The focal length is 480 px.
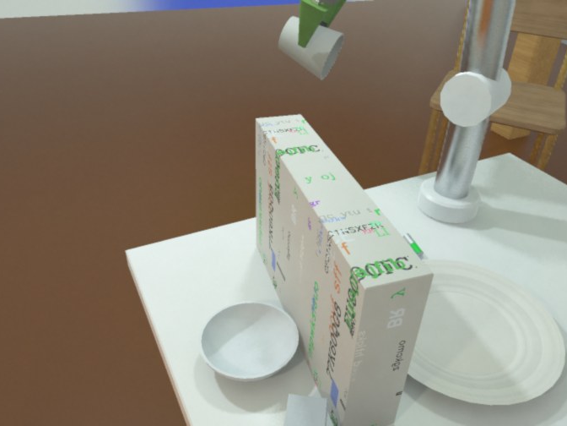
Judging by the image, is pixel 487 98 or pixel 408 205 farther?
pixel 408 205

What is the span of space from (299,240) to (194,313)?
181 millimetres

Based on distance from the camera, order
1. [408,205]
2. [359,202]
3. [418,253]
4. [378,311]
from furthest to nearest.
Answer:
[408,205], [418,253], [359,202], [378,311]

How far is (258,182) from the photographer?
0.614 metres

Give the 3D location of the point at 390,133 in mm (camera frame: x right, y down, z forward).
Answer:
(552, -408, 2475)

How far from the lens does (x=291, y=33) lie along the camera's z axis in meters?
0.801

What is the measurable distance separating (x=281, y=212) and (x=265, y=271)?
140 millimetres

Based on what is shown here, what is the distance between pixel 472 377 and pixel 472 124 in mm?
338

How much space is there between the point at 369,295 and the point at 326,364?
0.140m

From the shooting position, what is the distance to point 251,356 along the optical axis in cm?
52.4

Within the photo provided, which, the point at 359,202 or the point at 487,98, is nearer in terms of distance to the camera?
the point at 359,202

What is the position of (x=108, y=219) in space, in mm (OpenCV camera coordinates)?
(-629, 23, 1790)

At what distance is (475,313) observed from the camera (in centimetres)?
58.2

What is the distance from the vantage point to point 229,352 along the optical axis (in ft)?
1.735

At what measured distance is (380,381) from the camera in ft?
1.360

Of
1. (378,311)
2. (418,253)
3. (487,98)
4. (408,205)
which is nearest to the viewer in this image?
(378,311)

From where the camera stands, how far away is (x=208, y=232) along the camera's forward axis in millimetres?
710

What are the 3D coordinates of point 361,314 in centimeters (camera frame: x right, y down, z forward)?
(5.8, 7.5, 35.5)

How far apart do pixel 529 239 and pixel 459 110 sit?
0.233 m

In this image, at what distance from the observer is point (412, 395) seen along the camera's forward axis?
1.611ft

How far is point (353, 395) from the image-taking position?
0.413 m

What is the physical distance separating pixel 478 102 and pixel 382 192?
23.3 centimetres
